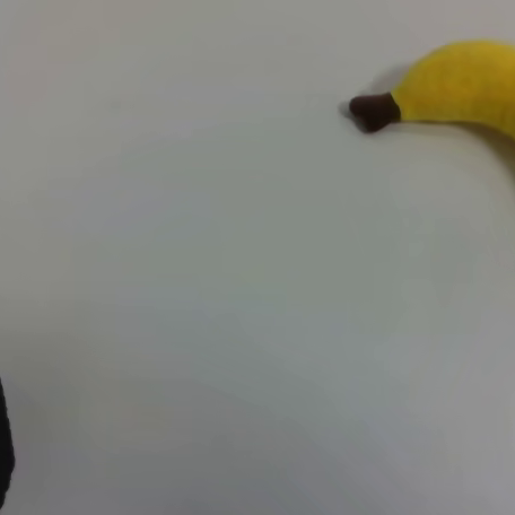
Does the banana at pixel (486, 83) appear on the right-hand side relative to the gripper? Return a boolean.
true
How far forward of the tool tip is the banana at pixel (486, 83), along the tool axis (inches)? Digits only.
12.3
